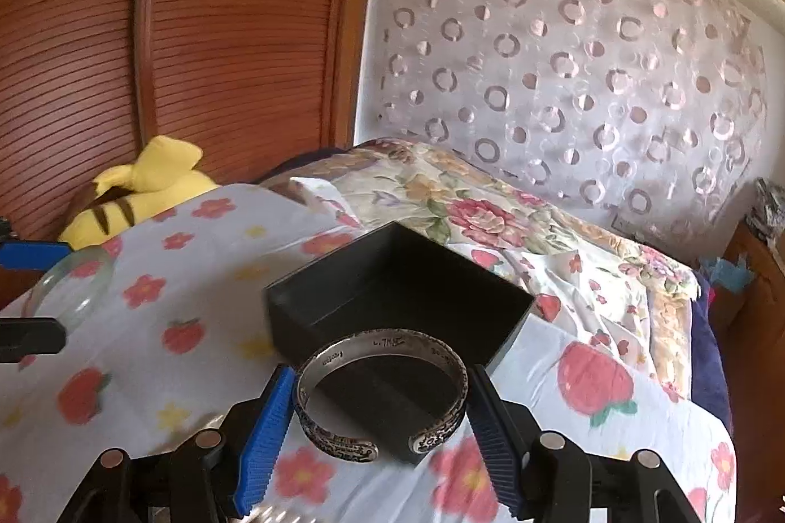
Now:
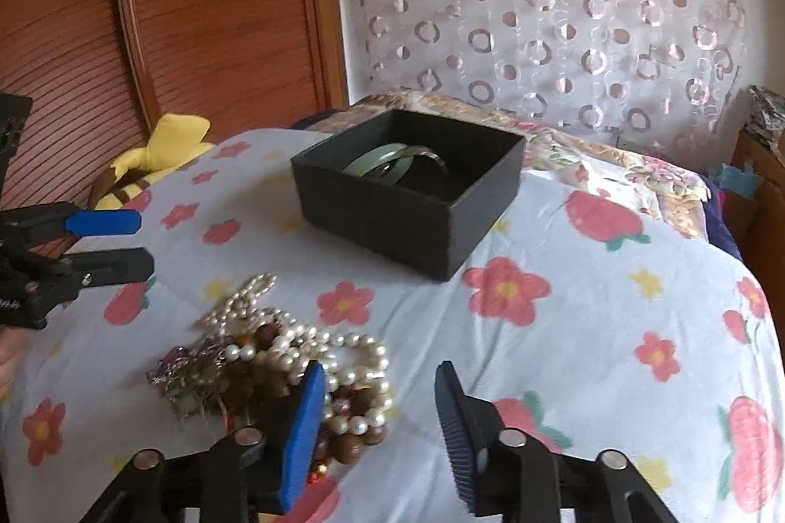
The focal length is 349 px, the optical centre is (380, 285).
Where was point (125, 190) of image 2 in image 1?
[105, 209]
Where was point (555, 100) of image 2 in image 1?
[559, 170]
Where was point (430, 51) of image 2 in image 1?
[444, 100]
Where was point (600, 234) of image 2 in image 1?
[587, 405]
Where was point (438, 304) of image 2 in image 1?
[400, 492]
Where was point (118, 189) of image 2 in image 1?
[99, 205]
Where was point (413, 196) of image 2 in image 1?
[393, 401]
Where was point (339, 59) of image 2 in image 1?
[352, 92]
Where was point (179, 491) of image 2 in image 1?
on the gripper
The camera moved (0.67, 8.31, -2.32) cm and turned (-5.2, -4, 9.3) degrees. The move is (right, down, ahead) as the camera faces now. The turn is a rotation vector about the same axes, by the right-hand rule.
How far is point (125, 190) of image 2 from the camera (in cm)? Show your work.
In image 1: (105, 209)
Lens distortion: too large to triangulate
Depth by eye ~ 55.0 cm
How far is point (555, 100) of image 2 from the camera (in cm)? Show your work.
In image 1: (559, 170)
Lens distortion: too large to triangulate
Depth by eye ~ 155.8 cm
